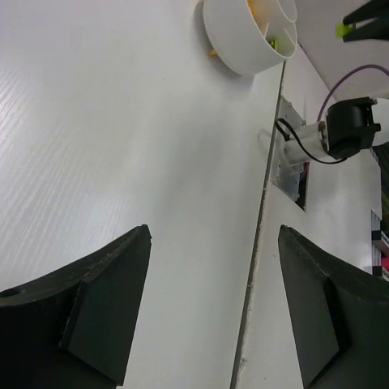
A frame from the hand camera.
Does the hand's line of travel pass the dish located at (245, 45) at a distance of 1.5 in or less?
No.
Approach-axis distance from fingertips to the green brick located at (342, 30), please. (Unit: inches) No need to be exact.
10 in.
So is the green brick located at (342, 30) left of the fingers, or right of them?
Right.
